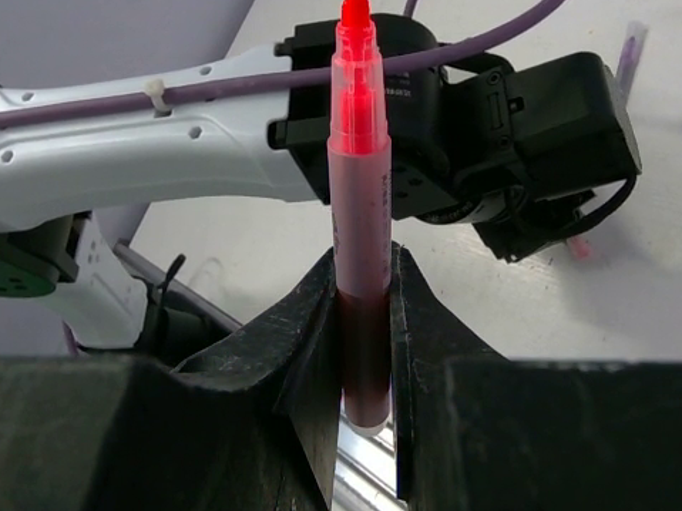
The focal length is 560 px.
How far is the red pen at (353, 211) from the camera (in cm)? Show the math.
Physical span ≈ 1.0 cm
Edges: (332, 211), (389, 211)
Span in the image = 389 - 332 = 57 px
Distance from the camera = focal length · physical span / span in the image = 560 · 1.0 / 57 = 9.8 cm
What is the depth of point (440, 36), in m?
0.64
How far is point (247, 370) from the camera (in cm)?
7.1
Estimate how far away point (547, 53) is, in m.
0.54
